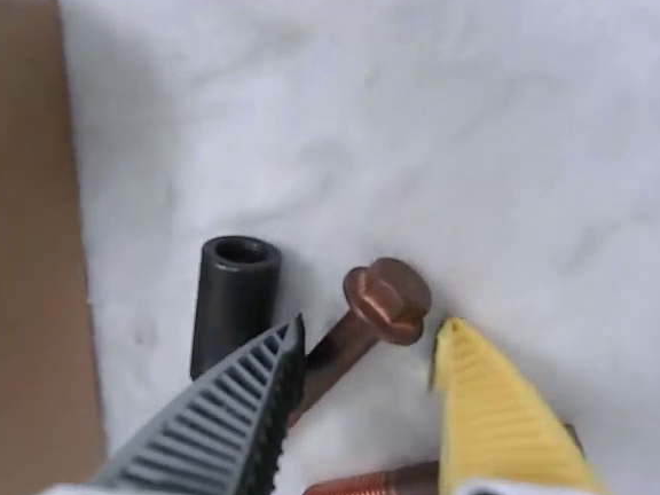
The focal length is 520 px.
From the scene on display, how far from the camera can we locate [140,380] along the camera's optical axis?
16.9 centimetres

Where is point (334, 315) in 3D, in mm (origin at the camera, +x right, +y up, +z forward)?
(1, -19, 143)

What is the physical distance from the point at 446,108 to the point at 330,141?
29 millimetres

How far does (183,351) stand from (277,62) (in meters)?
0.091

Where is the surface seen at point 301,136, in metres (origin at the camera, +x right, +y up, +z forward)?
(-0.007, 0.027, 0.128)

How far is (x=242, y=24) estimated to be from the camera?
0.123 meters

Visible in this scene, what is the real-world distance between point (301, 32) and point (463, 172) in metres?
0.050

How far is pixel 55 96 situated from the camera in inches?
5.34

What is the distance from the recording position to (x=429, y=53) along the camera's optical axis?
11.5cm

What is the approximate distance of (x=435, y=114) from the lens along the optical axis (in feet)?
0.391

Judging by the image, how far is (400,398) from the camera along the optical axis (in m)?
0.146

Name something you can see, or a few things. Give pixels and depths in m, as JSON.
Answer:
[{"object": "loose bolt", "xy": [389, 300], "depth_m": 0.120}]

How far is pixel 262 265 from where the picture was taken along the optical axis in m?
0.128

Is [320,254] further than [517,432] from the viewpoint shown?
Yes

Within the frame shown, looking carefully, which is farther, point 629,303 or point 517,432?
point 629,303

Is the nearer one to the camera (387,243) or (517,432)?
(517,432)

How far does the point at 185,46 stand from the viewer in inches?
5.02
